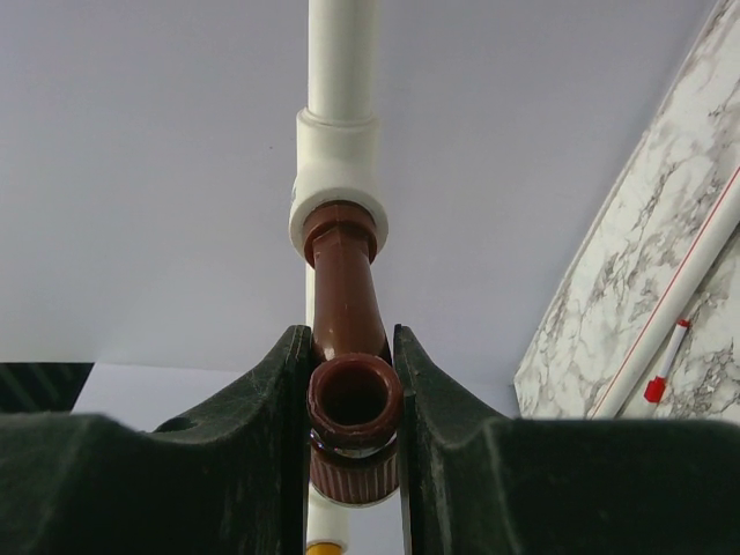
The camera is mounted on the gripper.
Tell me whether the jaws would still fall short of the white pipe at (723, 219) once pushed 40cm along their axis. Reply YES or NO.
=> NO
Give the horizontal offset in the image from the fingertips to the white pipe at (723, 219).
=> Roughly 34.1cm right for the white pipe at (723, 219).
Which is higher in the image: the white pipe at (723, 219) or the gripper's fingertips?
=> The white pipe at (723, 219) is higher in the image.
